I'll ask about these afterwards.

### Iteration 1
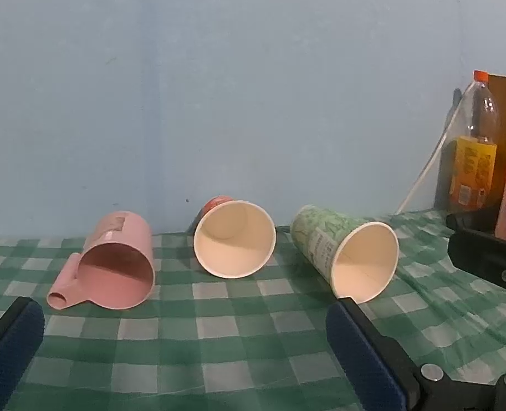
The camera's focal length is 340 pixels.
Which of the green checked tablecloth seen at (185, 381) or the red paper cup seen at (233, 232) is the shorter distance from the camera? the green checked tablecloth
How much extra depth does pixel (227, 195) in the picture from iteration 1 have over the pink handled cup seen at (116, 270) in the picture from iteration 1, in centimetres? 12.5 centimeters

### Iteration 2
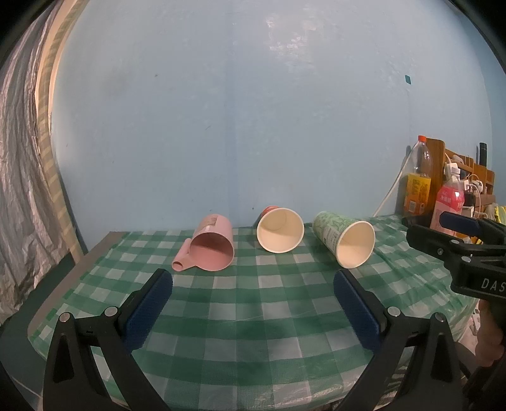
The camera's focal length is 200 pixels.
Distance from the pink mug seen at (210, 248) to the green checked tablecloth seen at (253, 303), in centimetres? 15.7 centimeters
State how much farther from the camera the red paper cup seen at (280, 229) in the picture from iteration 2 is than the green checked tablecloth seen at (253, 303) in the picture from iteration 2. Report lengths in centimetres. 15.1 centimeters
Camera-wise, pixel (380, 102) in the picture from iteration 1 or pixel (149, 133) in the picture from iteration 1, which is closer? pixel (149, 133) in the picture from iteration 1

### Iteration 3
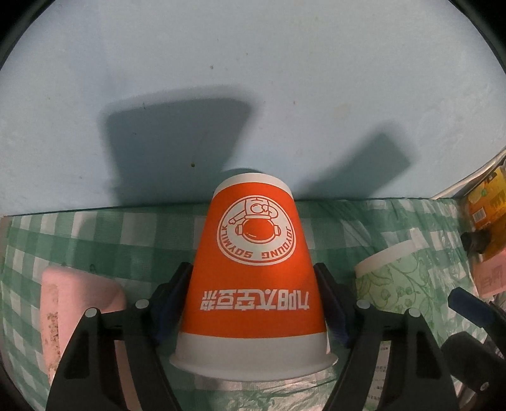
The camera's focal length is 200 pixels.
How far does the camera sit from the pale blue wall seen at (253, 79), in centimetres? 8.0 centimeters
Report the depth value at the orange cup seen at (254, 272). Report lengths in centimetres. 7.9 centimeters
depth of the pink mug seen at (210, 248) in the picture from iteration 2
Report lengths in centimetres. 36.6 centimeters

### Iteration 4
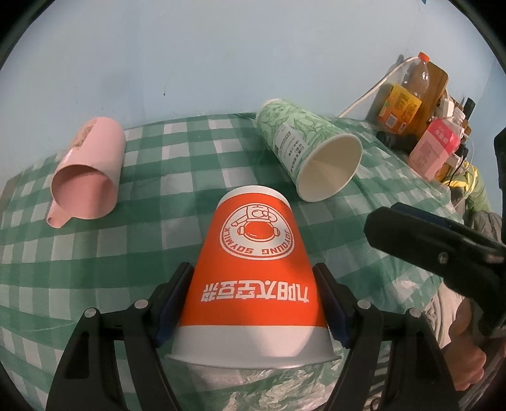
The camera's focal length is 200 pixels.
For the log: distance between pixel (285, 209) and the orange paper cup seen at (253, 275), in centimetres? 5.9 centimeters
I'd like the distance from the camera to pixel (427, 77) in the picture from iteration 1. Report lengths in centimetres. 51.4 centimeters
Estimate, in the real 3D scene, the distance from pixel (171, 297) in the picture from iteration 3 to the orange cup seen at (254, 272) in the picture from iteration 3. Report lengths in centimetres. 4.1 centimeters
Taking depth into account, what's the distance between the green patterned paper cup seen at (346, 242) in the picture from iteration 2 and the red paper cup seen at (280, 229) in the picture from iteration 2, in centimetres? 14.1 centimeters
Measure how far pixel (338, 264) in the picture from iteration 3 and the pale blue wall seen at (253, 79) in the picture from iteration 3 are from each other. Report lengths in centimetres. 15.9 centimeters
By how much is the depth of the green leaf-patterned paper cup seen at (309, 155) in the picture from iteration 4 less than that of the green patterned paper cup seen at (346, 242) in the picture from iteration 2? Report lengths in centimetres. 20.4 centimeters
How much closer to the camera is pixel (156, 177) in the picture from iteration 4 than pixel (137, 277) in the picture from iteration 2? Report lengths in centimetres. 8.4 centimeters
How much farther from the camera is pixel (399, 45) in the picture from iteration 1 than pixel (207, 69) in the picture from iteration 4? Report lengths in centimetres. 25.5 centimeters
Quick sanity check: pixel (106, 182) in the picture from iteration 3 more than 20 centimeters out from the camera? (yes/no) no
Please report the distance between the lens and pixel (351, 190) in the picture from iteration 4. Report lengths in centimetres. 23.6 centimeters
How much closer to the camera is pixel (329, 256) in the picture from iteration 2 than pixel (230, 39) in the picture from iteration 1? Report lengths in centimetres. 6.2 centimeters
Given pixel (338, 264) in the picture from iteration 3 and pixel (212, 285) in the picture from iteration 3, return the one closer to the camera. pixel (212, 285) in the picture from iteration 3
